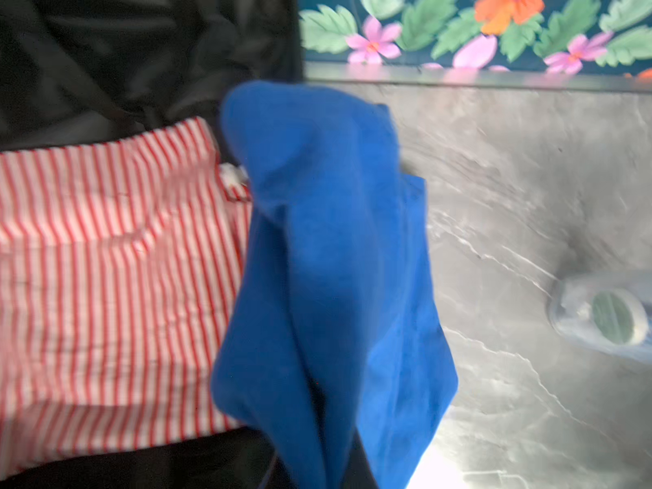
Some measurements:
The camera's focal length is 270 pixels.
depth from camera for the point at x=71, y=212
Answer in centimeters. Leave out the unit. 19.8
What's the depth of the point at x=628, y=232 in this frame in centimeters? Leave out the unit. 31.5
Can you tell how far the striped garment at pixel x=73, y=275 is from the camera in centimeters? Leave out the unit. 20.1
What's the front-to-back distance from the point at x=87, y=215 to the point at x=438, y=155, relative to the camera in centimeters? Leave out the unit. 10.6
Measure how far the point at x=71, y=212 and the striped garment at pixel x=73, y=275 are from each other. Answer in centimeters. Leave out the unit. 4.3
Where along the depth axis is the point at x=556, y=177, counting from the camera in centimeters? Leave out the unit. 31.6
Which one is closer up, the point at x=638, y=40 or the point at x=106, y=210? point at x=106, y=210
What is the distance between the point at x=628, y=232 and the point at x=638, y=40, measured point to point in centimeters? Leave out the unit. 20.2
